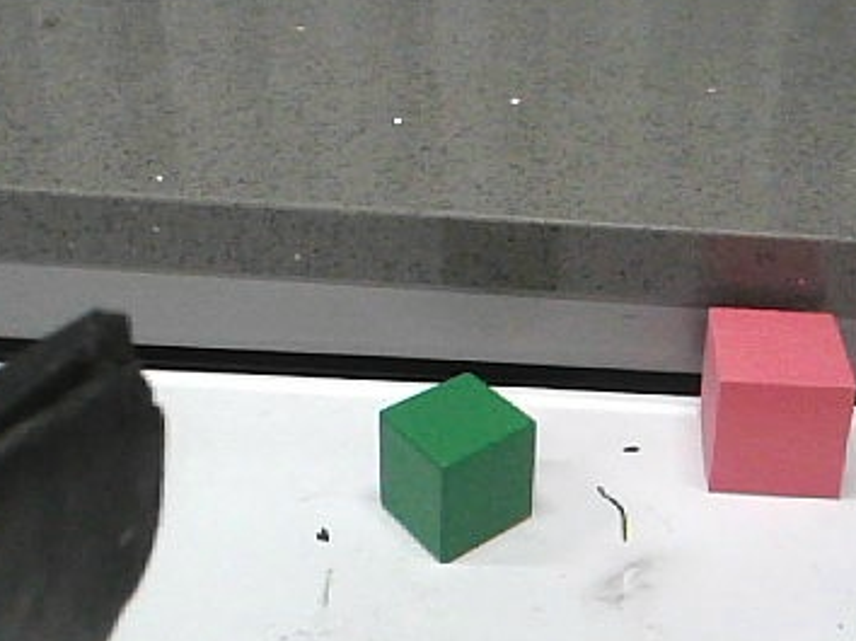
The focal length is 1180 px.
Which direction of camera yaw, left or right, would take the pink block located at x=782, y=388 farther from the middle of the image? Answer in JSON. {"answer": "left"}
If you cropped inward from the right edge of this photo, which would be cut off first, the pink block located at x=782, y=388 or the green cube located at x=458, y=448? Answer in JSON. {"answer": "the pink block"}
